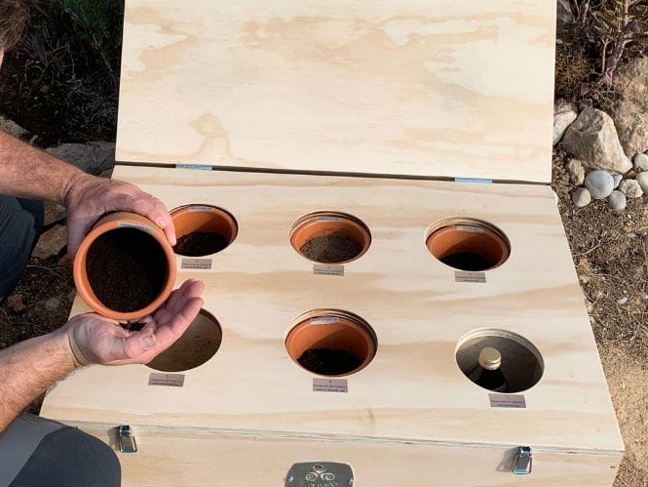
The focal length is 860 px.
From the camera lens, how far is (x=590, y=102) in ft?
10.9

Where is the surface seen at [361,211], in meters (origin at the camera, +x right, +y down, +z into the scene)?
(0.09, -0.08, 2.23)

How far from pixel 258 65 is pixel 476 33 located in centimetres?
60

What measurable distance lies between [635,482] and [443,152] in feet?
3.59

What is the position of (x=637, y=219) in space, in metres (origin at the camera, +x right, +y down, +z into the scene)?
(1.11, -0.09, 3.15)

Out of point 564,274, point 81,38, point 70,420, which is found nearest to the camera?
point 70,420

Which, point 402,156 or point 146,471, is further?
point 402,156

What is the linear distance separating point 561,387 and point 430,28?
3.52 feet

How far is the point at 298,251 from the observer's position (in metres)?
2.18

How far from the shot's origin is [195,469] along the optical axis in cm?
183

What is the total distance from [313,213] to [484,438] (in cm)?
76

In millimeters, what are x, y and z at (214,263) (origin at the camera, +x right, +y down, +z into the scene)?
(-262, 47, 2044)

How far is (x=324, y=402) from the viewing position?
1762 millimetres

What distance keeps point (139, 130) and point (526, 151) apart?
3.46 feet

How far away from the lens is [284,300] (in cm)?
198

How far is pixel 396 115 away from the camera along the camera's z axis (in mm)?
2360

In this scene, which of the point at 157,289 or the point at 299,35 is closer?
the point at 157,289

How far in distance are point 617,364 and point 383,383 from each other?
49.4 inches

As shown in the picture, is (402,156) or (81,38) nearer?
(402,156)

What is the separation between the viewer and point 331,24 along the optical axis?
7.84 feet

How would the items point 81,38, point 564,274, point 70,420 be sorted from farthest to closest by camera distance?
point 81,38 → point 564,274 → point 70,420

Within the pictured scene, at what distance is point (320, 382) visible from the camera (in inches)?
71.0

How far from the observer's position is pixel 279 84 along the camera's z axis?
7.76 feet
